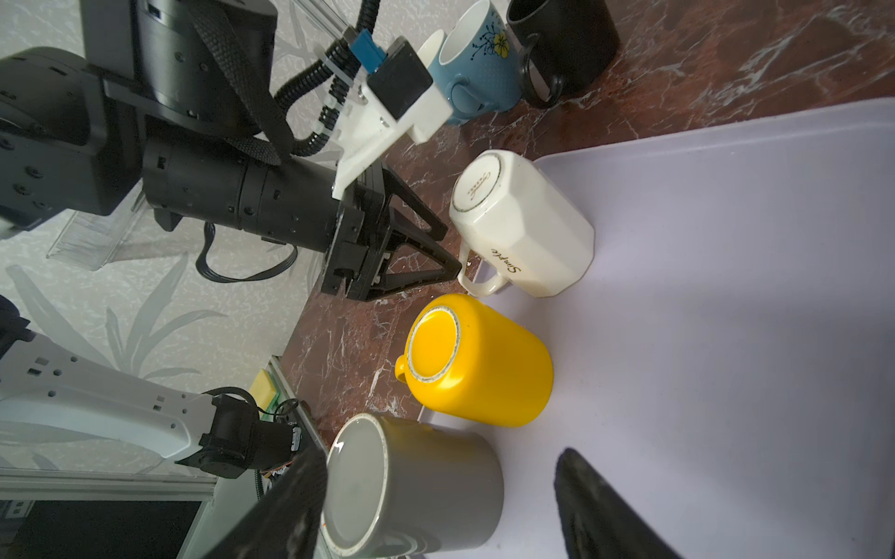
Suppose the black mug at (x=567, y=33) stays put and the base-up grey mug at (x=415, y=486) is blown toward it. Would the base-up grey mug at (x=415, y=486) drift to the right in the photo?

yes

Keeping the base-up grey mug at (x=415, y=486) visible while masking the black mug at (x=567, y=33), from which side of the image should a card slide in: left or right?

right

